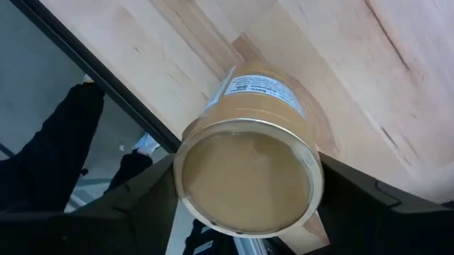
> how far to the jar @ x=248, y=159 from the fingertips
It measures 2.1 centimeters.
